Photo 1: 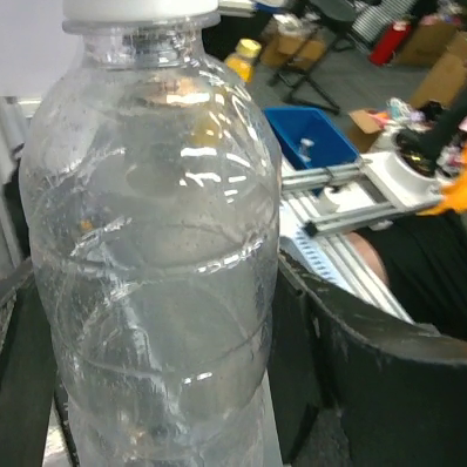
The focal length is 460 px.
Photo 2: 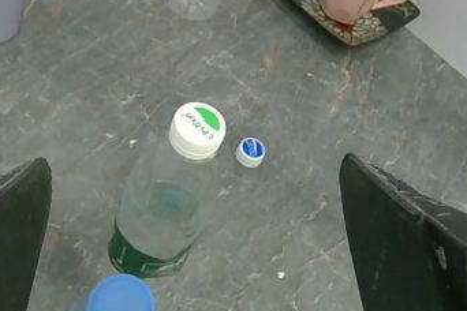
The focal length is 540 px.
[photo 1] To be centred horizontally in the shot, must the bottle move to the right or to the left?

right

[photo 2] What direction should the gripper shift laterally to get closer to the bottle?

left

